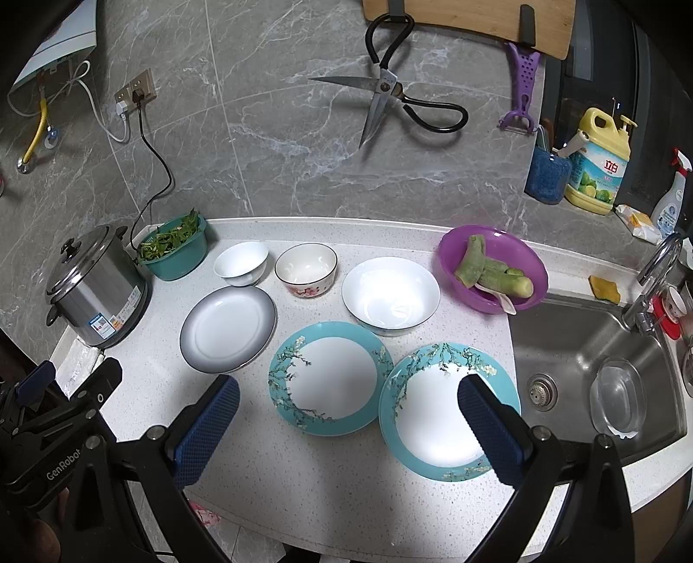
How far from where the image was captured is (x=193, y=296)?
51.2cm

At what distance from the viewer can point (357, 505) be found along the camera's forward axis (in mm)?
253

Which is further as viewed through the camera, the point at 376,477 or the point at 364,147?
the point at 364,147

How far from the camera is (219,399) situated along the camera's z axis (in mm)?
86

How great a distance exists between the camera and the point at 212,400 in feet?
0.271

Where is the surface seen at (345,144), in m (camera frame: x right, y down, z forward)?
(-0.002, -0.274, 0.416)

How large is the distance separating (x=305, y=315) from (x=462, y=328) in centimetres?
26.9

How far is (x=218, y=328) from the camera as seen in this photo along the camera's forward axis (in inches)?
17.71

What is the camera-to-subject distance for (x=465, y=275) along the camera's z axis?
416mm

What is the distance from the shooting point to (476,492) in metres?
0.245

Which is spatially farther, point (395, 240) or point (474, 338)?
point (395, 240)

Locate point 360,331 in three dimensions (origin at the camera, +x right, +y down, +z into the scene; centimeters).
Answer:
(2.1, 5.0, 40.8)

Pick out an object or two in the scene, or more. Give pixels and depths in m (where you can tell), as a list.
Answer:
- sink (597, 364)
- large white bowl (391, 293): 0.472 m
- flowered bowl (305, 270): 0.529 m
- grey-rimmed plate (227, 329): 0.448 m
- small white bowl (241, 263): 0.536 m

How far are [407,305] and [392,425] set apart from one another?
0.214 metres

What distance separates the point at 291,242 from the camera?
23.59 inches

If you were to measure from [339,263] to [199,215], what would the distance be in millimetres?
384

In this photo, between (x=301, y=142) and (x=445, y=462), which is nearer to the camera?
(x=445, y=462)

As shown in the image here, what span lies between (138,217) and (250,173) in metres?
0.413
